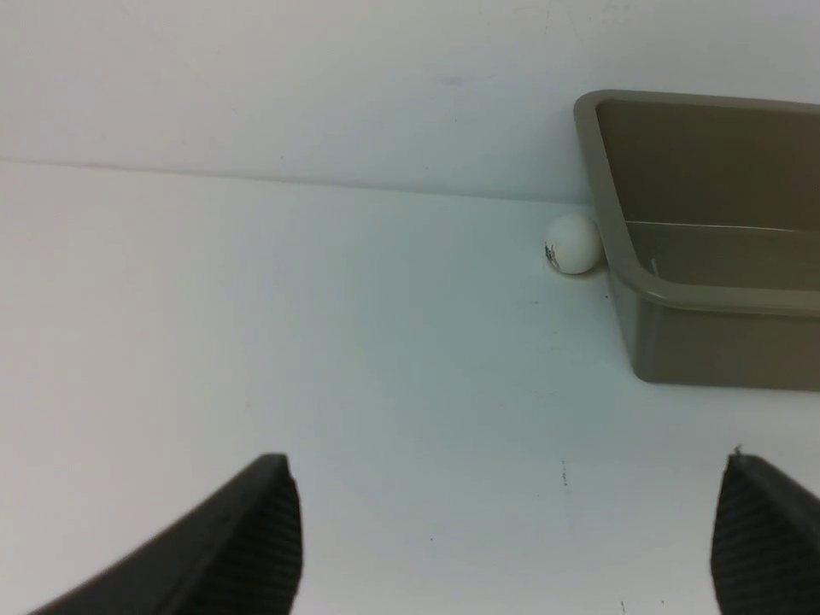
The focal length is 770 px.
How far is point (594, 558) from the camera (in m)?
0.363
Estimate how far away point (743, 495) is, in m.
0.108
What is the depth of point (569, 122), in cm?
55.7
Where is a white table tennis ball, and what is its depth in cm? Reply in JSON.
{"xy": [572, 240], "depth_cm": 50.7}
